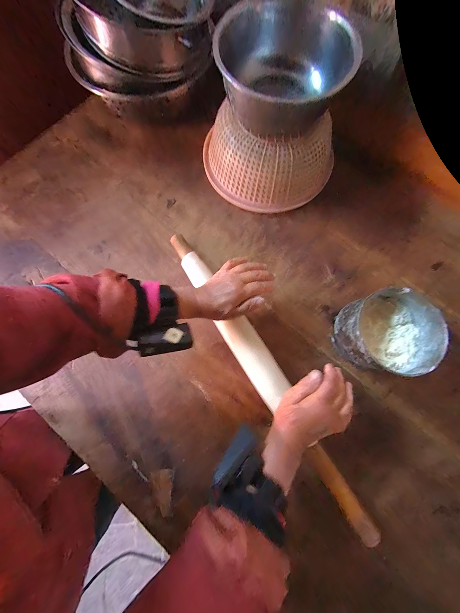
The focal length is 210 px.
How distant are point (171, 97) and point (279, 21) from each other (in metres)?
0.235

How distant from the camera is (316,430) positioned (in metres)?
0.284

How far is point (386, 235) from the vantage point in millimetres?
482

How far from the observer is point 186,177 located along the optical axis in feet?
1.642

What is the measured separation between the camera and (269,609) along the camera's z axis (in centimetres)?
19.0

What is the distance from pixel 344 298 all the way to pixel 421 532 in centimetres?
39.6

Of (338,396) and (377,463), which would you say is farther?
(377,463)

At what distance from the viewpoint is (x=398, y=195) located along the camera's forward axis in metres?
0.492

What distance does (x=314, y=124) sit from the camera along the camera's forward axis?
0.385 metres

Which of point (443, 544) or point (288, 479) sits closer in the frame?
point (288, 479)

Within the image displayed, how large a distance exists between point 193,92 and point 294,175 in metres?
0.319

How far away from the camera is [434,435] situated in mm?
389

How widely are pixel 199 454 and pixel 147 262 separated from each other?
38.2cm

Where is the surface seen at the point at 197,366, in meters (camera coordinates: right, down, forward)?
(-0.063, 0.114, 0.407)

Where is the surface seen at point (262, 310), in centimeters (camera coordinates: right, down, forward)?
(6.4, 0.9, 42.1)

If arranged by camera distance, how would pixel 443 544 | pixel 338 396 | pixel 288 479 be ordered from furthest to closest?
1. pixel 443 544
2. pixel 338 396
3. pixel 288 479

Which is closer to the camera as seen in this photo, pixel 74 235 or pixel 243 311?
pixel 243 311

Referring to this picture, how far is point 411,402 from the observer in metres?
0.396

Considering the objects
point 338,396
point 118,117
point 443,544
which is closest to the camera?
point 338,396

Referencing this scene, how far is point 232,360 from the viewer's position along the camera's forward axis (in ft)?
1.339

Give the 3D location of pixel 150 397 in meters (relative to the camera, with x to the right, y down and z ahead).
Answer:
(-0.148, 0.168, 0.395)

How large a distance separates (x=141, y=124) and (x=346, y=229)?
21.86 inches

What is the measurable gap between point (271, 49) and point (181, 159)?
264 millimetres
